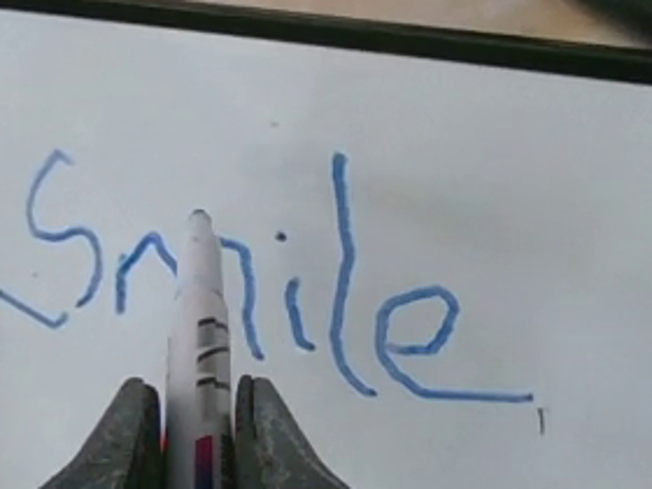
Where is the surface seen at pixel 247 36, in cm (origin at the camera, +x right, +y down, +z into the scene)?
(-1.7, -4.4, 21.3)

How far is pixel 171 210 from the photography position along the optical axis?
24.1cm

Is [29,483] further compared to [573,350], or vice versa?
[29,483]

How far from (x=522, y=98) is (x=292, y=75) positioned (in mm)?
48

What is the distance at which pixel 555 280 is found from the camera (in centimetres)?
21.2

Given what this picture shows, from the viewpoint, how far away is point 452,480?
24.6cm

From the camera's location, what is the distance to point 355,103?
211 millimetres

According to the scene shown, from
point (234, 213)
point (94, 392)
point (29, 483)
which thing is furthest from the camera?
point (29, 483)

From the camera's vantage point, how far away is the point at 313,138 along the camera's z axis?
0.218m

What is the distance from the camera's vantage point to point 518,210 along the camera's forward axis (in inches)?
8.20

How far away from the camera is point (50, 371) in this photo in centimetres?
28.2

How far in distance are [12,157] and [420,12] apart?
0.788 ft

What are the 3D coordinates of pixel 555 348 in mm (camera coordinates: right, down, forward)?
(48, 22, 219)

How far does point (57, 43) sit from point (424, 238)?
0.316 feet

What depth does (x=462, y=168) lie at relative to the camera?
0.209 metres

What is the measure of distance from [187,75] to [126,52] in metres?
0.016

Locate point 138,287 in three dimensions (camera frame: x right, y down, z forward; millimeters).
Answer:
(-49, 11, 256)

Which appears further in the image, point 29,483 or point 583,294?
point 29,483

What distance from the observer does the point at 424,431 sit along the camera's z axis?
0.795 feet

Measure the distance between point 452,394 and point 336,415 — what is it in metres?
0.032

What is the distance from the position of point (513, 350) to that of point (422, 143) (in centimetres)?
5.0

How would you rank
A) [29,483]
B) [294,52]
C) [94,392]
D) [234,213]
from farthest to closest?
[29,483]
[94,392]
[234,213]
[294,52]

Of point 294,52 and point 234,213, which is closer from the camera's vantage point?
point 294,52
